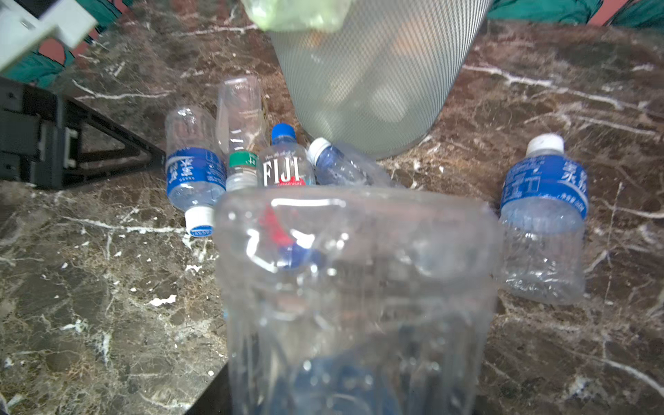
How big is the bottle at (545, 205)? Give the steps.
Real size ≈ 16.5 cm
Edge pixels: (538, 300), (552, 134)
Size in the image = √((552 − 538)² + (300 − 134)²) = 167 px
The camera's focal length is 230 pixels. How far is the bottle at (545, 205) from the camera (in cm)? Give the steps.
Distance = focal length × real size / size in the image = 230 × 16.5 / 167 = 22.7 cm
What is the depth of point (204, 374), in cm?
23.0
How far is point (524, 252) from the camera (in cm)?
20.4
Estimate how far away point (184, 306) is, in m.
0.26
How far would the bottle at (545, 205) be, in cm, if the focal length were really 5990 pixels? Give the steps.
Distance = focal length × real size / size in the image = 5990 × 16.5 / 167 = 591.8 cm
